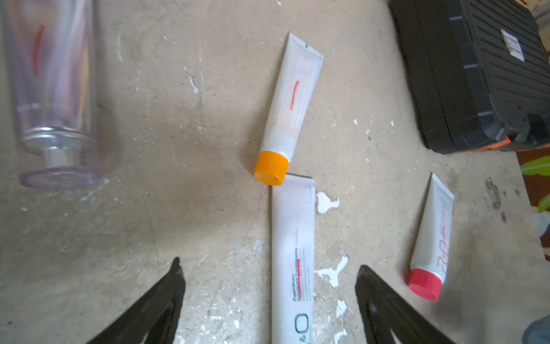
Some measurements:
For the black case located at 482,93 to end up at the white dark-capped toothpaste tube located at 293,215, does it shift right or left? left
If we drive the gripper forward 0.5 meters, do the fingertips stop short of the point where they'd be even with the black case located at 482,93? No.
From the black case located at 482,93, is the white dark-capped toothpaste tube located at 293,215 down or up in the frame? down
